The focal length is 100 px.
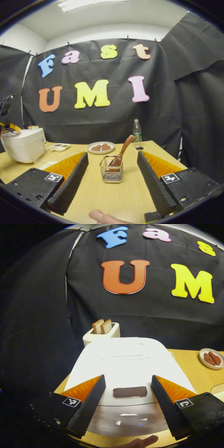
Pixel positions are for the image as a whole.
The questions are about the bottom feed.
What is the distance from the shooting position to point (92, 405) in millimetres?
85

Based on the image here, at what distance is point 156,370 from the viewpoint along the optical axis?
0.553 ft

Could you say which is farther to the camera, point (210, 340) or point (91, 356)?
point (210, 340)

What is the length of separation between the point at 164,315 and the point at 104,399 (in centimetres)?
57.4

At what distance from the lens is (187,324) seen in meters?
0.489

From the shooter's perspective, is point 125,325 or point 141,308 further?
point 125,325

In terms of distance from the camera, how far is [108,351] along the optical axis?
0.248 m

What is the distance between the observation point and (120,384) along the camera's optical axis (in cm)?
15.1

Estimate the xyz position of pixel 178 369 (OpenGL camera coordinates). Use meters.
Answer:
(0.130, -0.078, -0.155)

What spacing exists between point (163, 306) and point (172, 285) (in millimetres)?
170

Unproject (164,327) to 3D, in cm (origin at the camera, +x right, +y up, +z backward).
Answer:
(31.9, 6.0, -55.1)

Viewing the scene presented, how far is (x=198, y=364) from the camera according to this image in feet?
1.070

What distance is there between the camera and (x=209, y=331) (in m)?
0.432

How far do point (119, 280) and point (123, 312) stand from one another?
23.3cm

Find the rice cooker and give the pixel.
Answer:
(127, 363)

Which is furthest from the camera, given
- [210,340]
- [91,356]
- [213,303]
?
[210,340]

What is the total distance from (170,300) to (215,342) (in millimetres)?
528

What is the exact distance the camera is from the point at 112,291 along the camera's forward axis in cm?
54.4
